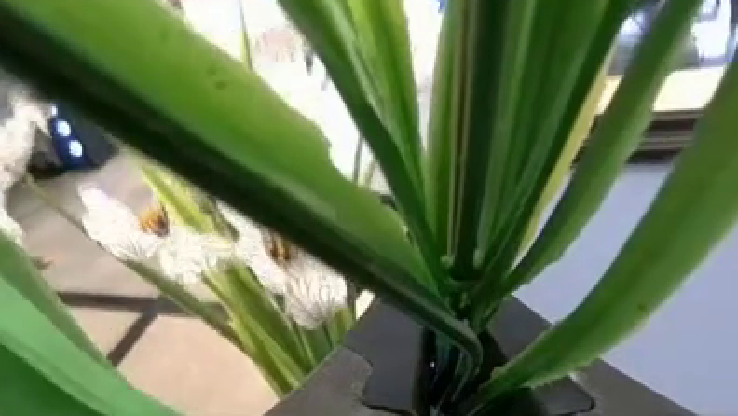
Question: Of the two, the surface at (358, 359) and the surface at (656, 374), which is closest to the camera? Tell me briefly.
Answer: The surface at (358, 359) is closest.

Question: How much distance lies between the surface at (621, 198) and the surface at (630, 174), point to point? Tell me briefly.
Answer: Looks like 3.7 centimeters.

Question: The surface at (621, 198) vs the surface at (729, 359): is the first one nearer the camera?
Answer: no

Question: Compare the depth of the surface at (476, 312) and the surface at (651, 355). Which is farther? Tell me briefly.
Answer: The surface at (651, 355) is the farther one.

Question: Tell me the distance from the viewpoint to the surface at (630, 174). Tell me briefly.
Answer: It's roughly 54.0 centimeters from the lens.

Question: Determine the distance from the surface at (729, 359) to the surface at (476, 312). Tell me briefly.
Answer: Best guess: 35.8 centimeters.

